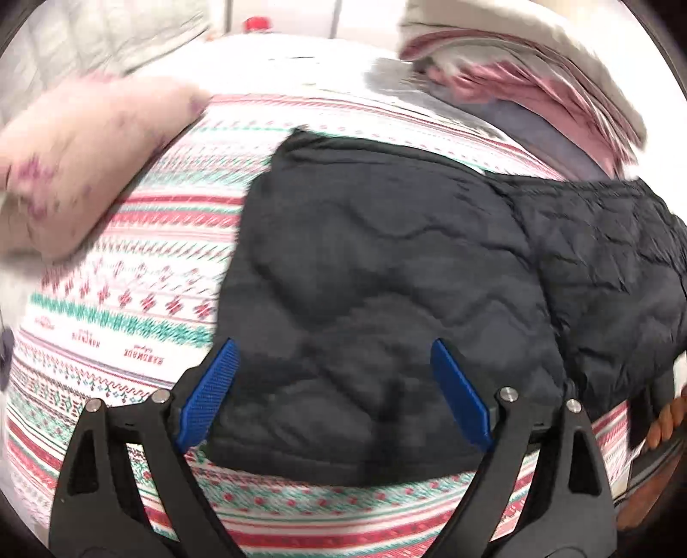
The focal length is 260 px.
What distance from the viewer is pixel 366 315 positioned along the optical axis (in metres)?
0.186

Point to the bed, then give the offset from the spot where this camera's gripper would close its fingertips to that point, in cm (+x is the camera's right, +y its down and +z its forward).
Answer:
(129, 301), offset (-19.9, -0.7, 7.1)

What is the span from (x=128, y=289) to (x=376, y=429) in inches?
10.07

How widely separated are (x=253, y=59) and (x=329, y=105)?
1.521ft

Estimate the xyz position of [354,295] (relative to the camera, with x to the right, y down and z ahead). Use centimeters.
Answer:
(1.5, 1.6, 19.0)

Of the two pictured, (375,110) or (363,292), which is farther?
(375,110)

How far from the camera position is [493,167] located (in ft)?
1.358

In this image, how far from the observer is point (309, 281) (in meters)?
0.188

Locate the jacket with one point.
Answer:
(387, 279)

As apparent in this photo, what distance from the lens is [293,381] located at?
0.162 m

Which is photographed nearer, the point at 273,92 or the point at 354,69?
the point at 273,92

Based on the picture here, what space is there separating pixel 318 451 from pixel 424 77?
0.777 meters

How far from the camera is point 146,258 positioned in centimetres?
22.0

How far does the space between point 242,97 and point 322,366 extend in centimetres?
49.9

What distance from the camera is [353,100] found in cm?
45.2

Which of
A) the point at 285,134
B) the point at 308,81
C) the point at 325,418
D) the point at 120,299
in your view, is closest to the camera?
the point at 325,418

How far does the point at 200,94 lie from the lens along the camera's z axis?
0.318 m

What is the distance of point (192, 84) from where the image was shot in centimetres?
30.2

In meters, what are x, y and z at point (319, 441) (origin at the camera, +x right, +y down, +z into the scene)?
(-0.009, 0.105, 0.141)
